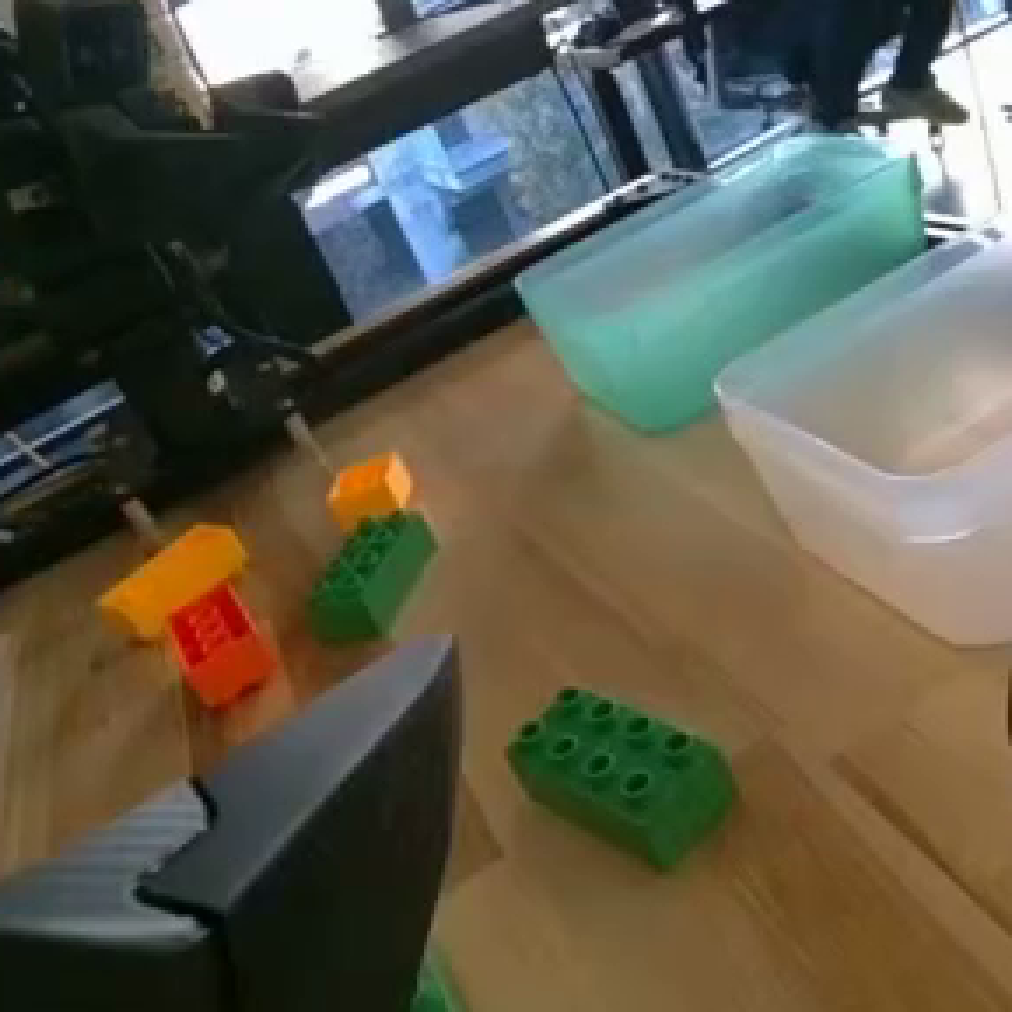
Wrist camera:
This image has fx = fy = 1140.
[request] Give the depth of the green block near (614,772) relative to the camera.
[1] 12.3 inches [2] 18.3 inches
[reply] [1]
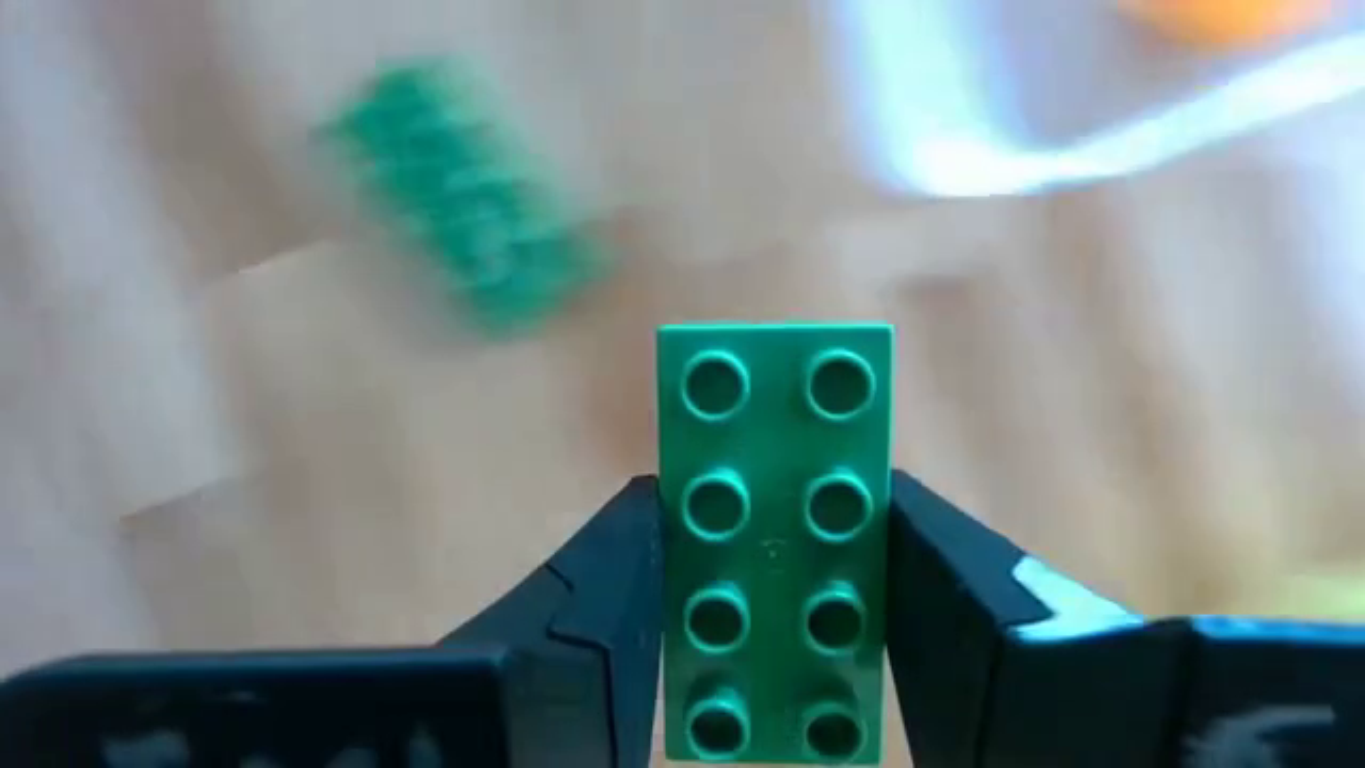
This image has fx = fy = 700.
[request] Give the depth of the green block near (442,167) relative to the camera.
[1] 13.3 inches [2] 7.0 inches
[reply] [2]
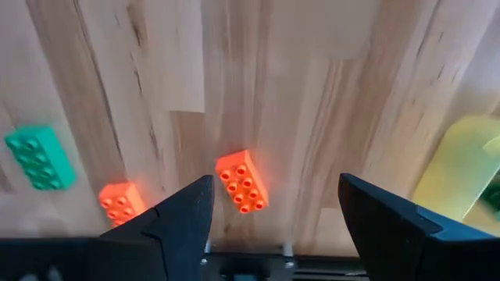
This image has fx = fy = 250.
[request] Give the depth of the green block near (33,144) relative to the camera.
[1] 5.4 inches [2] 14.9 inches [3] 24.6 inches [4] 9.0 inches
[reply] [4]
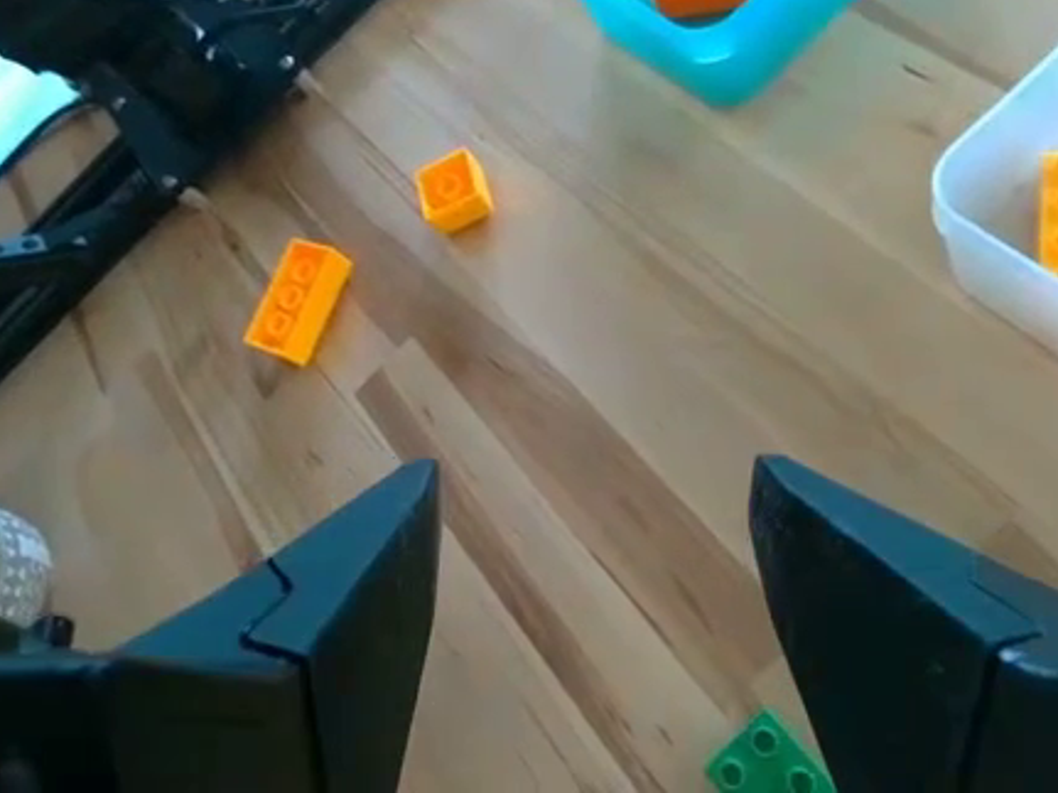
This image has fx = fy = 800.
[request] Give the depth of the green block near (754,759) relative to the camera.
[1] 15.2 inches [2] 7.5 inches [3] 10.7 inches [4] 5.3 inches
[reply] [3]
